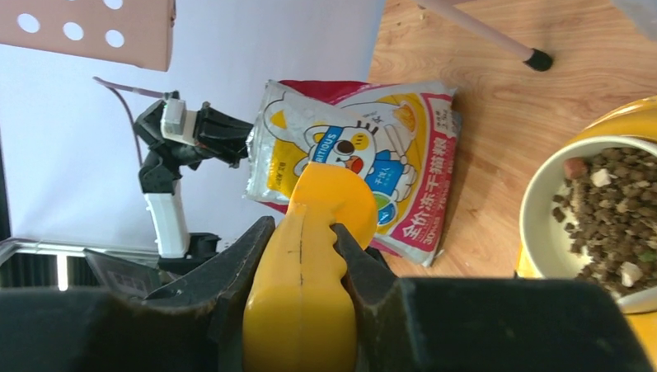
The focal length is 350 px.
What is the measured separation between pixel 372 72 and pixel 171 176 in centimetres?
57.9

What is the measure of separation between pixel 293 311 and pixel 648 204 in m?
0.29

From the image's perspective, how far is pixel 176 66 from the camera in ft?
2.98

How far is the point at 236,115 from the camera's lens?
0.98 m

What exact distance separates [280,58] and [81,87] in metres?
0.52

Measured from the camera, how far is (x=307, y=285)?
0.08 meters

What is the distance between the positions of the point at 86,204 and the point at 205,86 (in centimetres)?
48.3

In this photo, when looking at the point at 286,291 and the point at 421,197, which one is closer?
the point at 286,291

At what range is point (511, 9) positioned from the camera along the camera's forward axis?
0.46 meters

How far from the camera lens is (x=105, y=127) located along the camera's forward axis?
91.2 cm

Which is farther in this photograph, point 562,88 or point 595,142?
point 562,88

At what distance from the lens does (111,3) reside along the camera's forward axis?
1.275ft

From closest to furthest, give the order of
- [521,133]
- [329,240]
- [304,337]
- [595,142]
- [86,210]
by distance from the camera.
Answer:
[304,337] < [329,240] < [595,142] < [521,133] < [86,210]

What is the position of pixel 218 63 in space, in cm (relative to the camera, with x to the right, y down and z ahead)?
(-29.4, -32.7, 92.6)

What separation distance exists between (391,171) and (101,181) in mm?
875

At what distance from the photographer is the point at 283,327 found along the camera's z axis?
0.07m

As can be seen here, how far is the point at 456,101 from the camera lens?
55.4cm

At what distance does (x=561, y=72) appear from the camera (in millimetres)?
374

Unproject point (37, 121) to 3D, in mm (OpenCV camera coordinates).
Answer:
(-749, -165, 874)

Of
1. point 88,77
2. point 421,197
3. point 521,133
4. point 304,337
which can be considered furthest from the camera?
point 88,77

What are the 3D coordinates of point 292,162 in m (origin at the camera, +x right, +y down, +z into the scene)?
(-0.047, -0.030, 0.450)

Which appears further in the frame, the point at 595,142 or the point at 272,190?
the point at 272,190

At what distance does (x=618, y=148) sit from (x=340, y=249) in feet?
0.89
